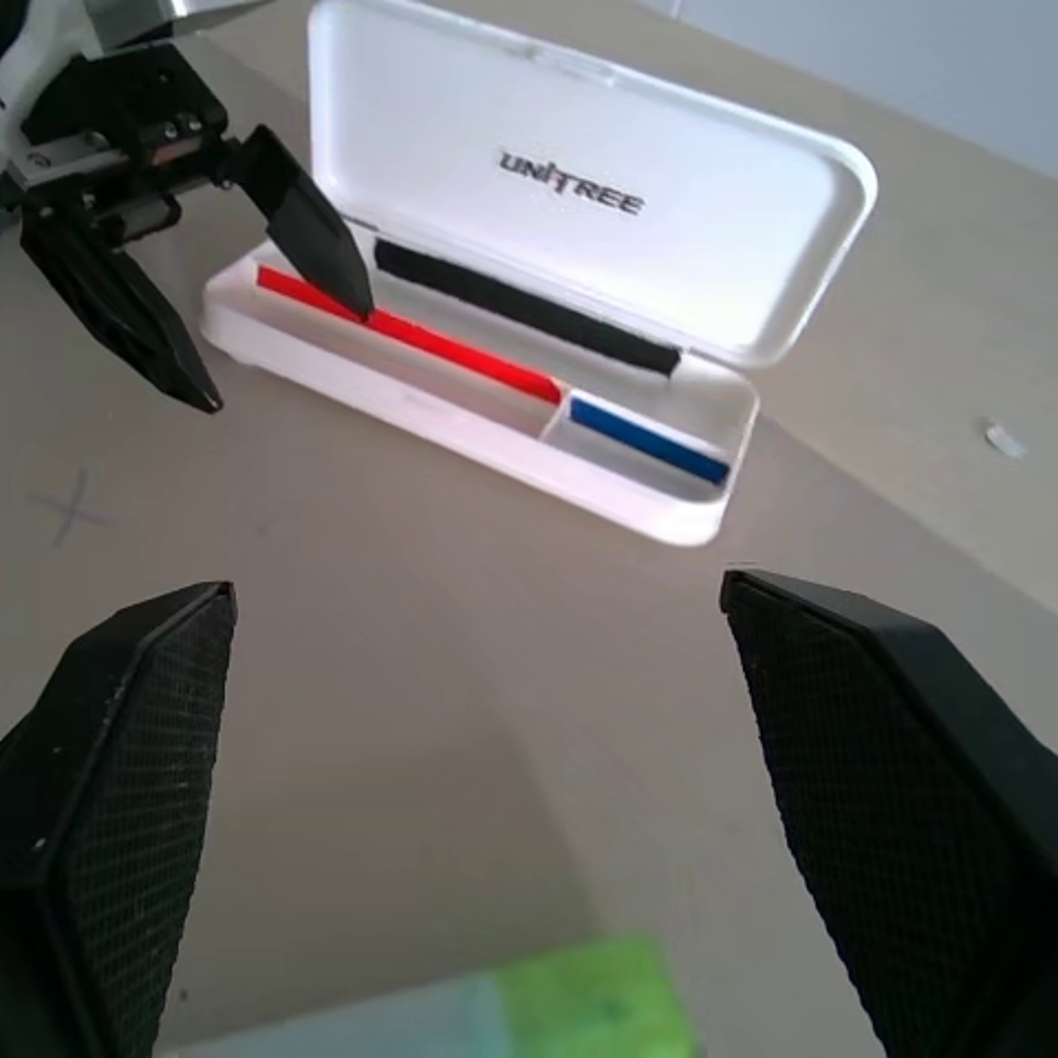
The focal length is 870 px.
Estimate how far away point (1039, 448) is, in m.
0.279
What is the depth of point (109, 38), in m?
0.229
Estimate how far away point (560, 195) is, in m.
0.269
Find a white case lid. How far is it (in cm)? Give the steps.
Location: (726, 258)
Edge pixels: (312, 86), (834, 269)
Apparent size = sqrt((834 - 312)^2 + (269 - 86)^2) = 553 px
Actual size: about 16.8 cm
Depth = focal length * actual size / apparent size = 870 * 16.8 / 553 = 26.4 cm
